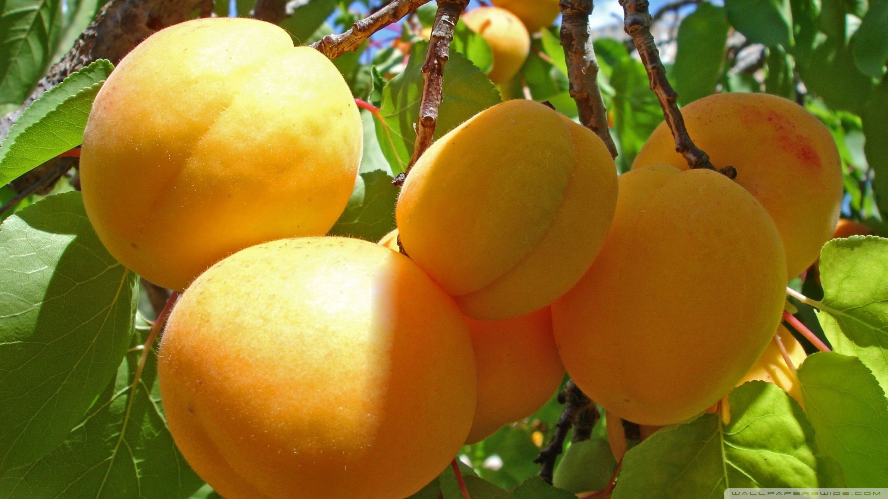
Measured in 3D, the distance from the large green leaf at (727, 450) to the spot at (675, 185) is 5 centimeters.
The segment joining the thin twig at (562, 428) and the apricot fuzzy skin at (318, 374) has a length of 12 centimeters.
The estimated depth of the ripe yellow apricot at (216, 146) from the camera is 15 centimeters.
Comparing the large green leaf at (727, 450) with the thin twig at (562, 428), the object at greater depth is the thin twig.
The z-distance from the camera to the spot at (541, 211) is 15 centimeters.
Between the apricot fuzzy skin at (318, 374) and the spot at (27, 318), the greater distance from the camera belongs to the spot at (27, 318).
